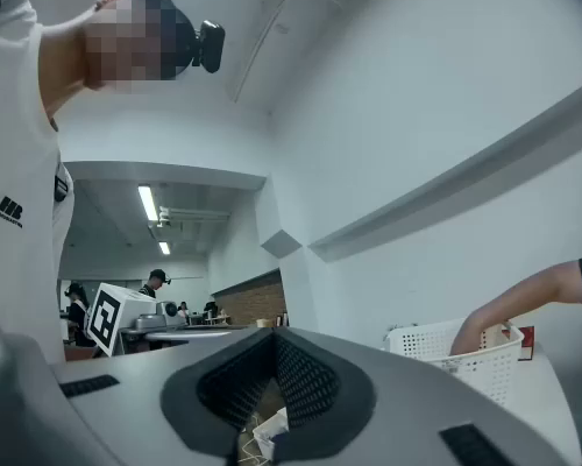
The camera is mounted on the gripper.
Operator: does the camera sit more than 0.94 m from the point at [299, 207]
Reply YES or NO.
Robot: YES.
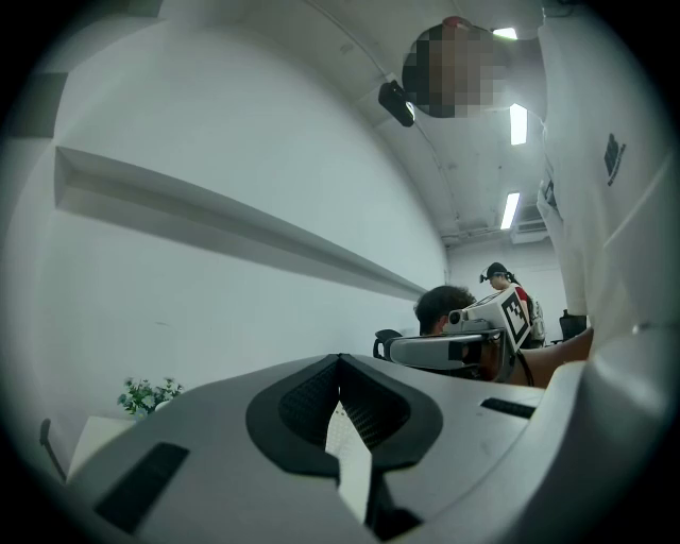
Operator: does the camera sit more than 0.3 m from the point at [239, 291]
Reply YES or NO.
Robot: YES.
